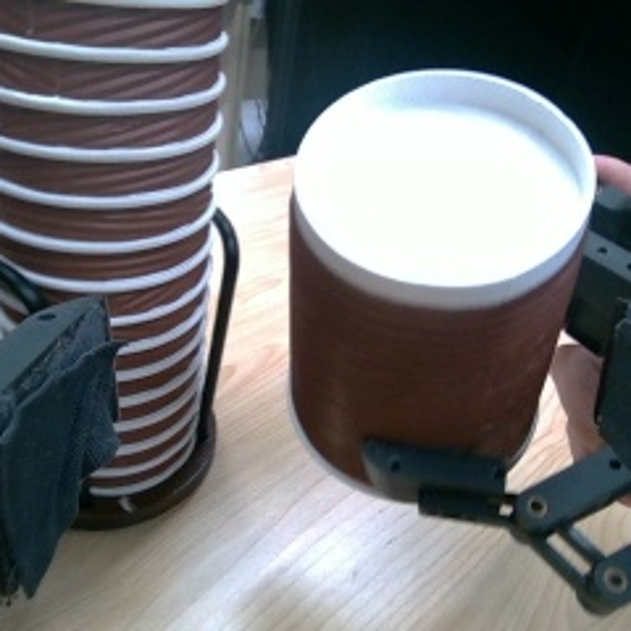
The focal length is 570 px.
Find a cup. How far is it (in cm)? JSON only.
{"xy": [432, 287], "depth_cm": 11.4}
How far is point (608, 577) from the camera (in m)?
0.140
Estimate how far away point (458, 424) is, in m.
0.148
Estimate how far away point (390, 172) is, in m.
0.131
